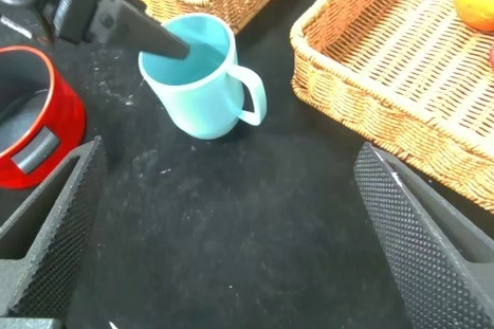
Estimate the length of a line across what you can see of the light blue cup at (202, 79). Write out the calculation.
True size ≈ 6.9 cm
Edges: (163, 103), (236, 59)
Size in the image = √((236 − 163)² + (103 − 59)²) = 85 px
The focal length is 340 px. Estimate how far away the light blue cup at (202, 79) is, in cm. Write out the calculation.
Depth = focal length × true size ÷ size in the image = 340 × 6.9 ÷ 85 = 27.6 cm
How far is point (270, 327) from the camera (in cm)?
26.6
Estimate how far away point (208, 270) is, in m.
0.296
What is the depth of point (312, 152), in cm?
31.4
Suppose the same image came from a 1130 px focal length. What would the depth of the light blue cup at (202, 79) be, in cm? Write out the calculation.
Depth = focal length × true size ÷ size in the image = 1130 × 6.9 ÷ 85 = 91.7 cm
